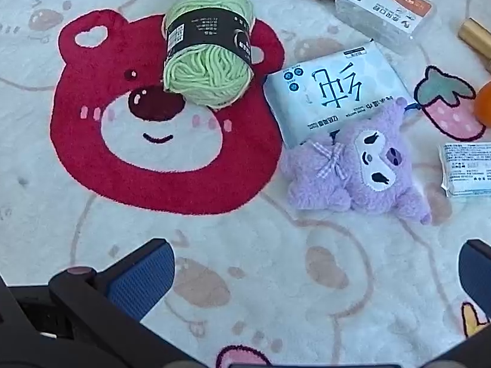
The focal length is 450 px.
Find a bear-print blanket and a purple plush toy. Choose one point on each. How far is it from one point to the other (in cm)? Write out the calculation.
Bear-print blanket: pixel (20, 141), depth ≈ 36.8 cm
Purple plush toy: pixel (361, 168), depth ≈ 33.5 cm
Offset in the image plane ≈ 32.2 cm
Depth offset = 36.8 - 33.5 = 3.3 cm
Distance = √(offset in the image plane² + depth offset²) = √(32.2² + 3.3²) = 32.4 cm
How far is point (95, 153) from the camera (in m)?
0.367
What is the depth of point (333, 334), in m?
0.299
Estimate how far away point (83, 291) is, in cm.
8.2
